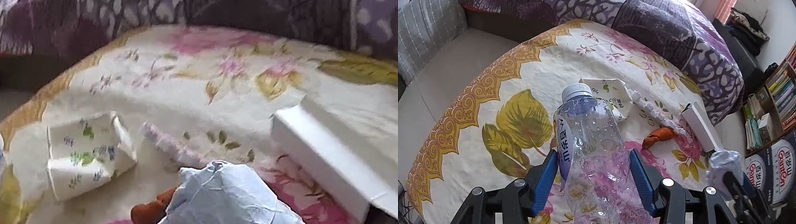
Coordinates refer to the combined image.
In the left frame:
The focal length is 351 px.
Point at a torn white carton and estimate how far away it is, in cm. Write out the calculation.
Position in the image: (347, 162)
Endpoints: (335, 199), (376, 148)
Apparent size = √((376 - 335)² + (199 - 148)²) = 65 px
True size ≈ 4.5 cm
Distance from the camera = focal length · true size / apparent size = 351 · 4.5 / 65 = 24.3 cm
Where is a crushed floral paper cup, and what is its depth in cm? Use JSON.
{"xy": [89, 159], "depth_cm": 28.7}
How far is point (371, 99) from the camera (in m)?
0.326
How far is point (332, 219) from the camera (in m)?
0.237
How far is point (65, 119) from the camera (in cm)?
39.1
